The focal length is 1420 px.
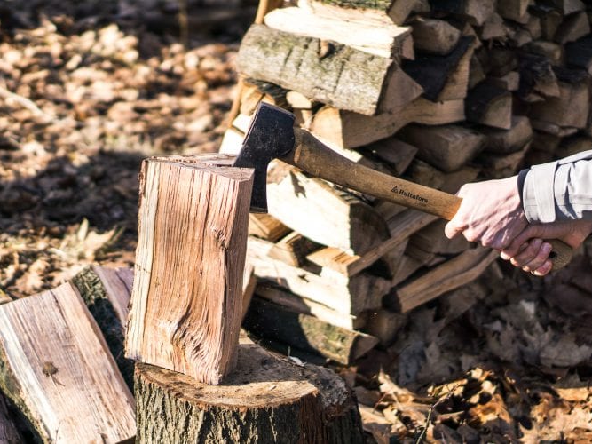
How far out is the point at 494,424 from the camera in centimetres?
629

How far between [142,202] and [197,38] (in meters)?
9.48

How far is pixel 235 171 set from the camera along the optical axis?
4.87 meters

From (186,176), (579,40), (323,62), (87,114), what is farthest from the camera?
(87,114)

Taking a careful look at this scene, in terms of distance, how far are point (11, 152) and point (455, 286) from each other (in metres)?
4.04

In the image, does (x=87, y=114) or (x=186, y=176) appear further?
(x=87, y=114)

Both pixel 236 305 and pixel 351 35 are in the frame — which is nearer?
pixel 236 305

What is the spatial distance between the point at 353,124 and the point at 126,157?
4729 millimetres

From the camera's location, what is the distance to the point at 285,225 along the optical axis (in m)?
6.85

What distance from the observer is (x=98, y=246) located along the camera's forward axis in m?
8.33

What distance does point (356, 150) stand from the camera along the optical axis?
246 inches

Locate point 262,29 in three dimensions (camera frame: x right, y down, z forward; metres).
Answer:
(-0.16, -0.89, 6.57)

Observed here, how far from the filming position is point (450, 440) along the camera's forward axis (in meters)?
6.06

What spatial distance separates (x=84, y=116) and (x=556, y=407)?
236 inches

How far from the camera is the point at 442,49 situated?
634 cm

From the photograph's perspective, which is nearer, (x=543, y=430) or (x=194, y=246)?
(x=194, y=246)

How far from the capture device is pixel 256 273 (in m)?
7.13

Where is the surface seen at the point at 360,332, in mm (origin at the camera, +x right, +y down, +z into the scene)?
(315, 537, 6878)

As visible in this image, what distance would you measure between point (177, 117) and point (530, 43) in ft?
15.7

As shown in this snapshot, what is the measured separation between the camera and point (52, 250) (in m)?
8.21

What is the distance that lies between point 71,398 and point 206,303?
0.98 m

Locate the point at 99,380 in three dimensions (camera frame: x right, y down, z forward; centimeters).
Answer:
(-81, 66, 588)

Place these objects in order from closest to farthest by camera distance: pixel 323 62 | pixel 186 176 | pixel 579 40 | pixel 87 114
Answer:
pixel 186 176 → pixel 323 62 → pixel 579 40 → pixel 87 114
